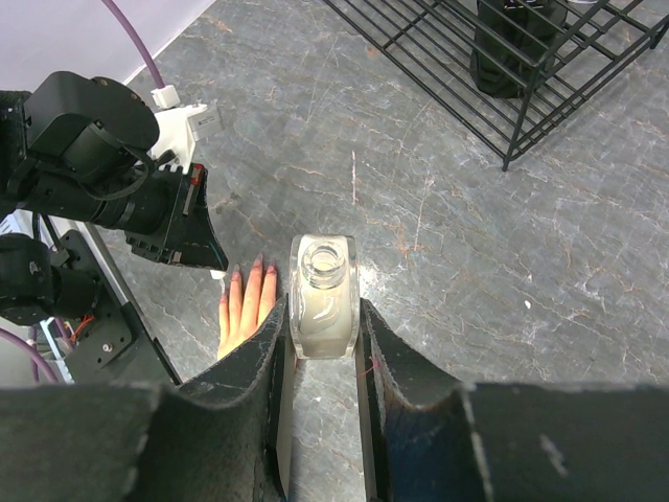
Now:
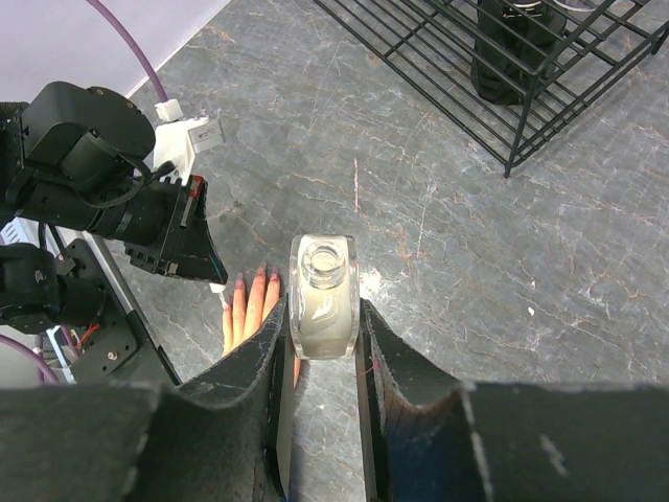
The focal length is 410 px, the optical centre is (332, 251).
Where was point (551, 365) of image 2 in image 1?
[547, 358]
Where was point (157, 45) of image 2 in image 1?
[152, 33]
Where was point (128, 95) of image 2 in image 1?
[126, 84]
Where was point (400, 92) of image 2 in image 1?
[399, 84]
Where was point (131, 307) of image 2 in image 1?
[126, 299]
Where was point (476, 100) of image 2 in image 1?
[474, 93]
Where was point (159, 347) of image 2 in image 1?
[155, 339]
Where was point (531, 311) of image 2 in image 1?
[528, 304]
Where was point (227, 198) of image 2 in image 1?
[223, 189]
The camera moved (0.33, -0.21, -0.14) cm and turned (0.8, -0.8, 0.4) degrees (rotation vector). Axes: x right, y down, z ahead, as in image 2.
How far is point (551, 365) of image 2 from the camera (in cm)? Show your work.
Match in image 1: (547, 358)
Lens distortion: small
Without the rotation = (547, 358) rotated by (-0.8, 0.8, -0.4) degrees = (556, 363)
Shift in x = 556 - 551 = 5 px, too small to triangulate
Depth ≈ 38.3 cm
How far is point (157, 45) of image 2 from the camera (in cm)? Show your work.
Match in image 1: (152, 33)
Lens distortion: small
Without the rotation = (152, 33) rotated by (-0.8, 0.8, -0.4) degrees = (159, 43)
Shift in x = 159 - 157 = 2 px, too small to triangulate
Depth ≈ 64.0 cm
